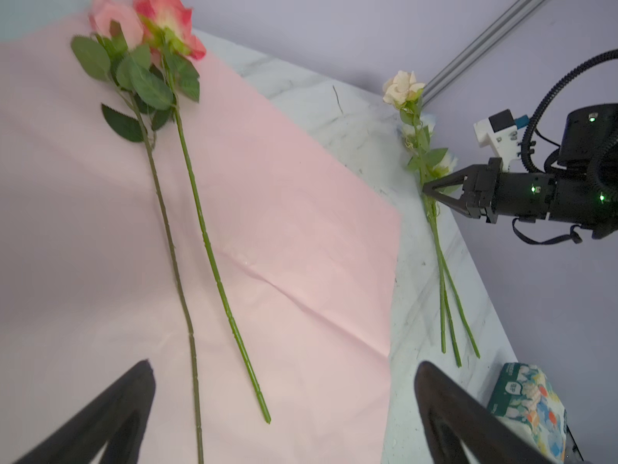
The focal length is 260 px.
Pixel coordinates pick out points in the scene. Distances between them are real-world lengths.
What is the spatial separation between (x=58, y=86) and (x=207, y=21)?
257 millimetres

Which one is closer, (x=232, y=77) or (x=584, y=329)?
(x=232, y=77)

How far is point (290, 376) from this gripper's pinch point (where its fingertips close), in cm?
21.7

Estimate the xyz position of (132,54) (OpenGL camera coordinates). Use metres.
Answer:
(-0.189, 0.177, -0.261)

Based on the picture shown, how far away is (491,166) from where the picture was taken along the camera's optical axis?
1.196 feet

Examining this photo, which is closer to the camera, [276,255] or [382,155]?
[276,255]

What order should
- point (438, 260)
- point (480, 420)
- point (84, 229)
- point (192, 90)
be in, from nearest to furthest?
point (480, 420)
point (84, 229)
point (192, 90)
point (438, 260)

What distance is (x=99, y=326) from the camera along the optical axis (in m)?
0.21

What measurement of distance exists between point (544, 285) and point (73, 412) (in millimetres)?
771

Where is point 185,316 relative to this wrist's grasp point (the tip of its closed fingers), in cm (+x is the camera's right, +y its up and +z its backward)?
(-11.3, -2.8, -15.3)

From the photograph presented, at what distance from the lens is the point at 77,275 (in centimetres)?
21.0

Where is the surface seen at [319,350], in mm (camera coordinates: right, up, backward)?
(11, -134, -319)

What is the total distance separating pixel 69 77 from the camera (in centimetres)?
26.1

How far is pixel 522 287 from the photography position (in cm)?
60.4

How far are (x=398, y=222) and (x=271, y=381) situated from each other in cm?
35.6

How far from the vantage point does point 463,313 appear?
51.5cm

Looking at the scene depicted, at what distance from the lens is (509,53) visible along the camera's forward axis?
614mm

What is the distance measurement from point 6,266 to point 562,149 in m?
0.58

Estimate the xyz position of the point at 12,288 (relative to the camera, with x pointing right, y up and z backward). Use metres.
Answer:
(-0.232, -0.041, -0.185)

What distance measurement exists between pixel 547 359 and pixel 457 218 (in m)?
0.32

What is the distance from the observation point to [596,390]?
0.54 meters

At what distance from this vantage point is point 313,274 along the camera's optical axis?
0.35 metres

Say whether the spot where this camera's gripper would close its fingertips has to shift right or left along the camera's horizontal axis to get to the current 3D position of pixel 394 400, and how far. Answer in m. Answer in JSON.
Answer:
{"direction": "right", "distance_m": 0.120}

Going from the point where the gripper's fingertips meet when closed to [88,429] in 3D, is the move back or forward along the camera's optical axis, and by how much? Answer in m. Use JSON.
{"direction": "back", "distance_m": 0.033}

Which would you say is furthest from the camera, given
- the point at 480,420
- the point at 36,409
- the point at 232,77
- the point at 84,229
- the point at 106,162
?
the point at 232,77

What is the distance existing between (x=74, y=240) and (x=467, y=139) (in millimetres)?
800

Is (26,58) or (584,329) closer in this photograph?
(26,58)
